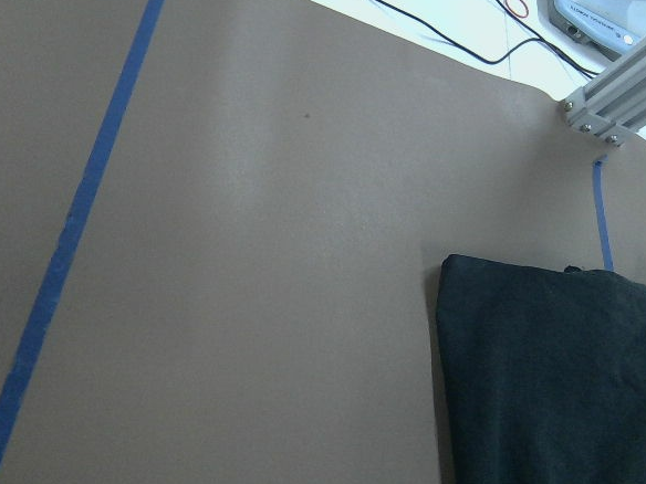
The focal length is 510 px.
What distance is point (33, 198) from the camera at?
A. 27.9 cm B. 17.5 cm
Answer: A. 27.9 cm
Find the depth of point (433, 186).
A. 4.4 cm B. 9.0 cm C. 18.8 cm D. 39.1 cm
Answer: D. 39.1 cm
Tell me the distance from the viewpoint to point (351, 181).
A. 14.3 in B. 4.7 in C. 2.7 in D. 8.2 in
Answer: A. 14.3 in
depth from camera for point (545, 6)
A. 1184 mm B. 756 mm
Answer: B. 756 mm
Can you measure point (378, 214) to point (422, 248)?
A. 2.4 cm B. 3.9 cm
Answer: B. 3.9 cm
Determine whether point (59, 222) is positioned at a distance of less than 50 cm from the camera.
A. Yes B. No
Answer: A. Yes
